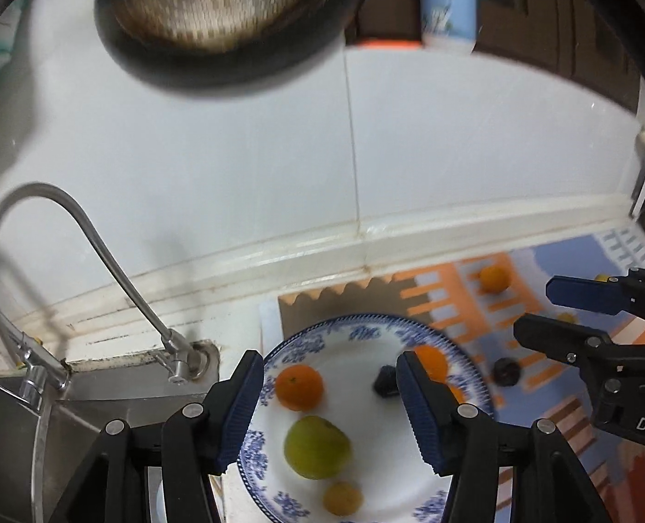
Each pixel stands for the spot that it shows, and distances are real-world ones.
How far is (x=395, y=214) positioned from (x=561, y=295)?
0.700 feet

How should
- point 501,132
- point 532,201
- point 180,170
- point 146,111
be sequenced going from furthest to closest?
point 532,201 > point 501,132 > point 180,170 > point 146,111

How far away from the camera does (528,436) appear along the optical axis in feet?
0.186

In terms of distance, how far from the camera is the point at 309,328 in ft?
0.883

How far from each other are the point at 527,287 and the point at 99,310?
0.568 metres

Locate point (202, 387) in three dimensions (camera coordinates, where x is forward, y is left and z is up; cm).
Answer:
(26.2, 13.0, -13.3)

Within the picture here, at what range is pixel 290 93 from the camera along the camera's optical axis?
211 mm

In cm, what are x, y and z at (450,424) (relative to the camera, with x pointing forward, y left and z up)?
(6.7, -3.8, -4.8)

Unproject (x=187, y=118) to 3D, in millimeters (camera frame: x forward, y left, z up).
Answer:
(205, 118, 127)

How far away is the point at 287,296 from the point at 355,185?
141 millimetres

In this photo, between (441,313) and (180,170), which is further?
(441,313)

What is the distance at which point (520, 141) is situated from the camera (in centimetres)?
26.5

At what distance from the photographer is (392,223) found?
0.322 metres

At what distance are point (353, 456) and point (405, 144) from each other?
287 mm

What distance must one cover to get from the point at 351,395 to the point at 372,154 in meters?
0.226

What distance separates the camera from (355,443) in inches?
7.47

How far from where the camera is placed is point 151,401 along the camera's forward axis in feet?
0.826

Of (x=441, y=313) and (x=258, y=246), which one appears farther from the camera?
(x=258, y=246)

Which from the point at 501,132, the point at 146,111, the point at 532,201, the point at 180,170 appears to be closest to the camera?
the point at 146,111

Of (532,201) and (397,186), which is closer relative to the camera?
(397,186)

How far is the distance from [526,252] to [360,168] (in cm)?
26.2

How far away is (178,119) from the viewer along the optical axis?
20.3 cm

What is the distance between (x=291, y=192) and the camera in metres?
0.276
